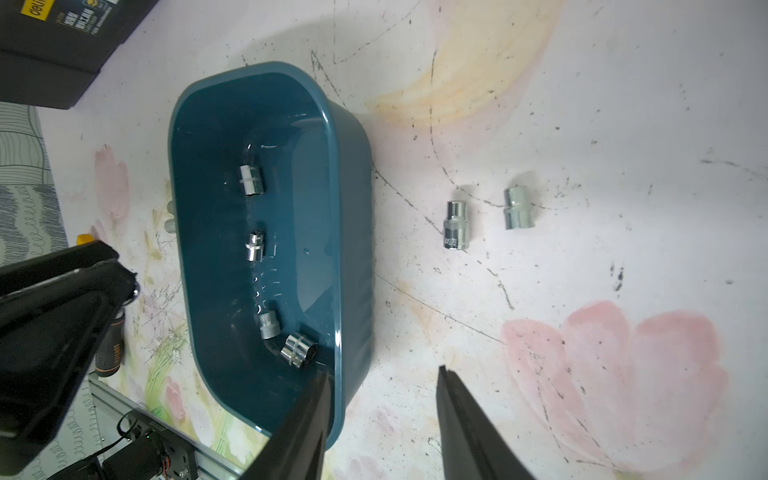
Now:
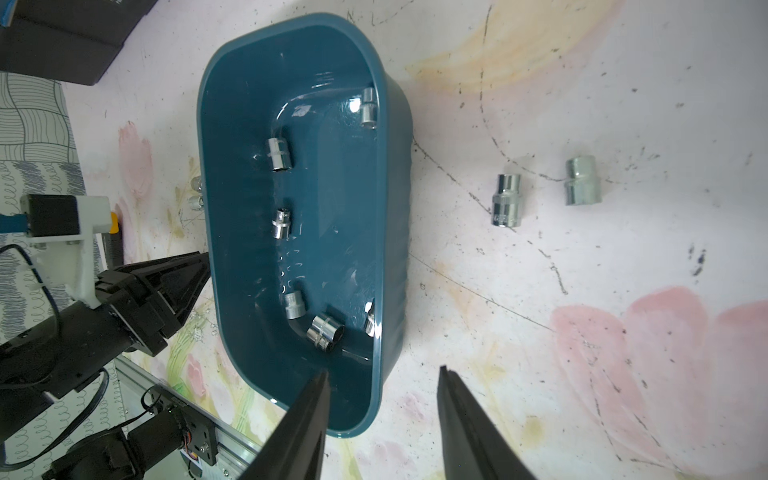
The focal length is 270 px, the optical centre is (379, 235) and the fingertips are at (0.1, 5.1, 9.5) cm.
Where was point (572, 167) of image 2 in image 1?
[508, 196]
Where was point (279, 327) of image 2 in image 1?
[255, 347]
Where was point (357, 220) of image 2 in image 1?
[326, 242]
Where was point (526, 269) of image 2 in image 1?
[477, 286]
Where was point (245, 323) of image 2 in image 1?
[221, 344]
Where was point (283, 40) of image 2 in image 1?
[245, 83]
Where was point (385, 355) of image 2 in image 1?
[346, 373]
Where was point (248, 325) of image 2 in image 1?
[224, 346]
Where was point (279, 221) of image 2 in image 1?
[252, 244]
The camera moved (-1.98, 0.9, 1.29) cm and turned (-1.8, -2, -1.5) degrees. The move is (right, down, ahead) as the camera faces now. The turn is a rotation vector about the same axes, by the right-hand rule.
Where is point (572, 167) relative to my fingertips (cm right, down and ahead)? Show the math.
Match in image 1: (508, 196)
Lens distortion: small
Corrected for the turn = (508, 196) rotated by (1.8, 2, 1.5) degrees = (522, 190)
Parallax in x = 522 − 572 = -50 px
Pixels from centre = 522 − 379 = 143 px
Depth = (focal length × move right − pixels from centre × move ahead) ÷ parallax = (270 × (-1.98) − 143 × 1.29) ÷ (-50) = (-534.6 − 184.47) ÷ (-50) = -719.07 ÷ (-50) = 14.4 cm
Right of the camera ≈ 10.3 cm
Down from the camera ≈ -3.4 cm
From the fingertips = (right, down, depth) − fingertips = (10.3, -3.4, 14.4) − (0.1, 5.1, 9.5) = (10.2, -8.5, 4.9) cm
Between the fingers? no
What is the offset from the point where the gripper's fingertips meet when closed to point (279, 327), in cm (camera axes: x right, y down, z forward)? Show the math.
Match in image 1: (255, 347)
Lens distortion: small
Corrected for the turn = (255, 347) rotated by (1.8, 2, 1.5) degrees = (265, 333)
Parallax in x = 265 − 279 = -14 px
Pixels from centre = 265 − 379 = -114 px
Depth = (focal length × move right − pixels from centre × move ahead) ÷ parallax = (270 × (-1.98) − (-114) × 1.29) ÷ (-14) = (-534.6 − (-147.06)) ÷ (-14) = -387.54 ÷ (-14) = 27.7 cm
Right of the camera ≈ -10.3 cm
Down from the camera ≈ 8.8 cm
From the fingertips = (right, down, depth) − fingertips = (-10.3, 8.8, 27.7) − (0.1, 5.1, 9.5) = (-10.4, 3.7, 18.2) cm
Between the fingers? no
